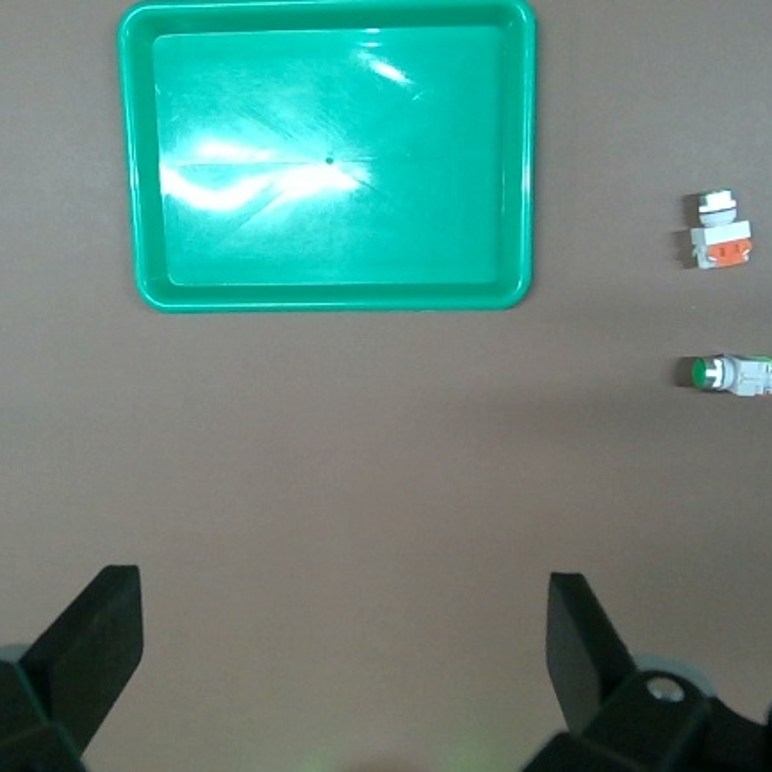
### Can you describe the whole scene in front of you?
An empty green tray lies on a plain brownish-grey surface, with two small switch-like parts off to the right. One of the parts has a white and orange body, and the other has a green end and is partly cut off by the edge of the view. The dark fingers of my gripper show in the lower corners.

### Could you tell me the side and height adjustment to line the gripper up with the green tray at <330, 298>? Round it.
Left: 0.04 m / up: 0.07 m

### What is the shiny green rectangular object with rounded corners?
It is a shallow plastic tray.

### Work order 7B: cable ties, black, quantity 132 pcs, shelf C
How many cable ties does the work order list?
132 pcs

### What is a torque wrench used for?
It is used to tighten a bolt or nut to a set amount of torque.

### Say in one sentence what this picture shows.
It shows a view past a black gripper of a green tray and two small switch-like components on a plain brownish surface.

### distance from camera to the green tray at <330, 298>? Round it.
0.59 m

